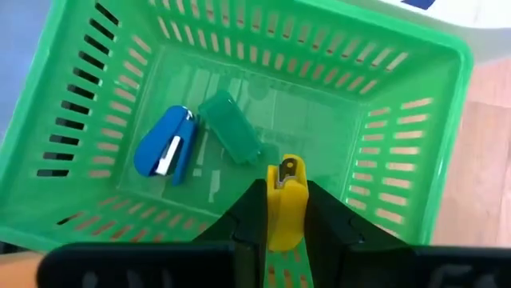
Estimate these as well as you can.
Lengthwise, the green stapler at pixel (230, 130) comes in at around 4 centimetres.
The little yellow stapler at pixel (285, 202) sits 9 centimetres from the camera.
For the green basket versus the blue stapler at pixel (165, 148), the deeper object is the blue stapler.
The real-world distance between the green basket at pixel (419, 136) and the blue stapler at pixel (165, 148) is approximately 11 centimetres.
